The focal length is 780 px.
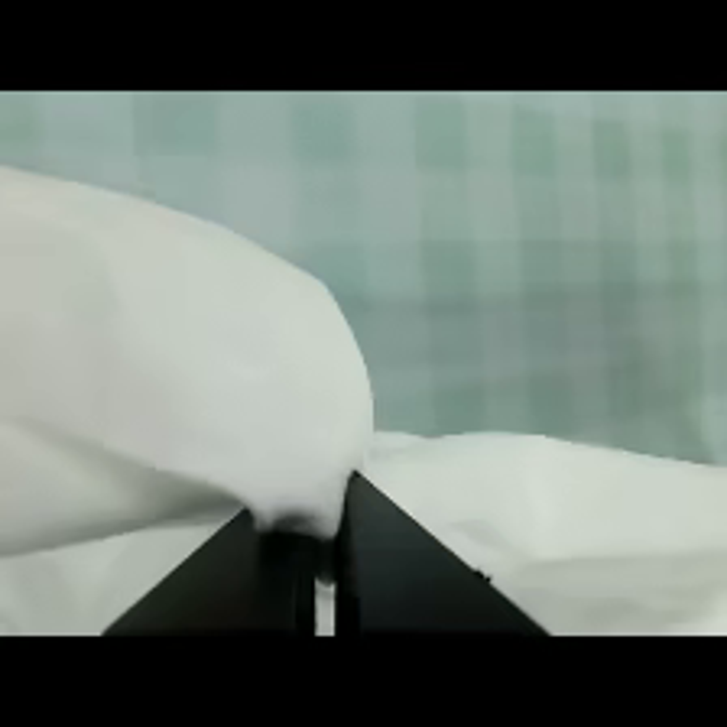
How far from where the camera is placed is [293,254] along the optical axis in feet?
1.233

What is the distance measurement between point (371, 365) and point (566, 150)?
204 millimetres

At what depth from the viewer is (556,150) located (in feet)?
1.582

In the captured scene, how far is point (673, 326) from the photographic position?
549mm

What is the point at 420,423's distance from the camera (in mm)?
421

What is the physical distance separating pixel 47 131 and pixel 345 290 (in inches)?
6.12

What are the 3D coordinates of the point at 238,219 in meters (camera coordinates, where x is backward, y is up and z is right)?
(-0.360, 0.072, -0.046)

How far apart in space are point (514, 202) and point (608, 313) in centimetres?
10.6

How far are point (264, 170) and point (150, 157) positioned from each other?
56 millimetres

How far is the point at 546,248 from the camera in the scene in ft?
1.567

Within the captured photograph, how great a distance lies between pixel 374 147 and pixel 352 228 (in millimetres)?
46

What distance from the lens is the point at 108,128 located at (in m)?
0.326

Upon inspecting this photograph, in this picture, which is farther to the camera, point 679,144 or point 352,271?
point 679,144

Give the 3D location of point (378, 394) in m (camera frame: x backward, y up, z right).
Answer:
(-0.403, -0.009, 0.020)

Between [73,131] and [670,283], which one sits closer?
[73,131]

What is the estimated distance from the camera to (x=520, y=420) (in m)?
0.464

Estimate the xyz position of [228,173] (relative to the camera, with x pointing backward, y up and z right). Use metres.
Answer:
(-0.357, 0.093, -0.050)

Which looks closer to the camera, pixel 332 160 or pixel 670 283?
pixel 332 160

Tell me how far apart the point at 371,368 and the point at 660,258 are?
263 mm

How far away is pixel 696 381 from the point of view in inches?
22.21

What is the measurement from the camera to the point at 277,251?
371 mm
